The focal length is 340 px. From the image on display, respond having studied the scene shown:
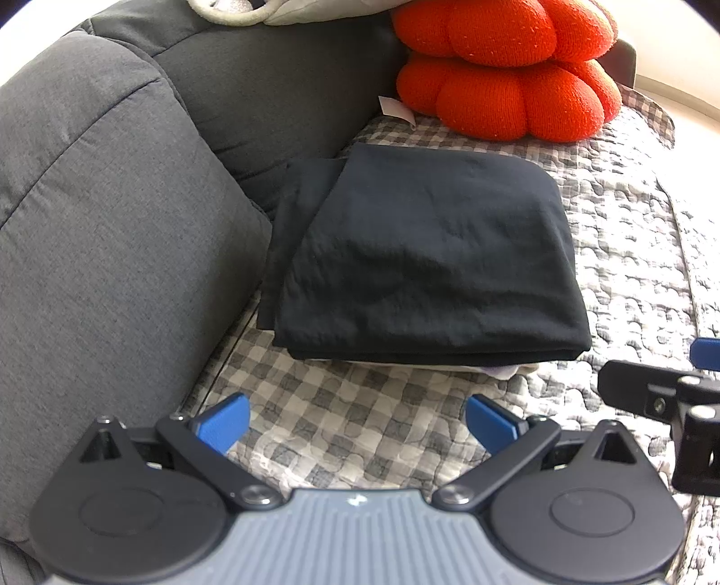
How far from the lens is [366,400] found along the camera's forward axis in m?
0.264

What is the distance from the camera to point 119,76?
22.0 cm

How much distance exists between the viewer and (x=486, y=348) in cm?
18.7

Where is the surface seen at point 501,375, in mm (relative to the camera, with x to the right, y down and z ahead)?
(98, 40, 211)

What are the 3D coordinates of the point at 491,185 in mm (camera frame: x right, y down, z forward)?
(98, -96, 217)

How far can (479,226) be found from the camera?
0.204 meters

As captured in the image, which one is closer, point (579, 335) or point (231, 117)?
point (579, 335)

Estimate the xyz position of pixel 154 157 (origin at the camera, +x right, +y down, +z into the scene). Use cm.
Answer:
(-19.5, -15.4, 25.4)

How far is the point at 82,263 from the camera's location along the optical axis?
0.211 meters

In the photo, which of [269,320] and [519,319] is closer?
[519,319]

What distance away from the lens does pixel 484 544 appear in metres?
0.044

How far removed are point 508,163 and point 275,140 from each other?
0.959 feet

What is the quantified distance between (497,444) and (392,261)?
135 millimetres

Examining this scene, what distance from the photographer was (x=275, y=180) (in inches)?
16.08

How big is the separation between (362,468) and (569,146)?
46.0 centimetres

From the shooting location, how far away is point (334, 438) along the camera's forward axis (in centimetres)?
25.2

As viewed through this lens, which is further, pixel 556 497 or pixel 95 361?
pixel 95 361

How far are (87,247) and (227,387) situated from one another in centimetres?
18.8

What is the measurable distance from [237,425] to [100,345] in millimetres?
192

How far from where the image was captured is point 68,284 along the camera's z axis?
0.203 meters

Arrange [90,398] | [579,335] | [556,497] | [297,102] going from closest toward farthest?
[556,497]
[579,335]
[90,398]
[297,102]

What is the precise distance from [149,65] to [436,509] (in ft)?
1.510

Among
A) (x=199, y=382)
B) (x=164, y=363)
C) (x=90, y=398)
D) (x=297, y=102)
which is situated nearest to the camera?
(x=90, y=398)
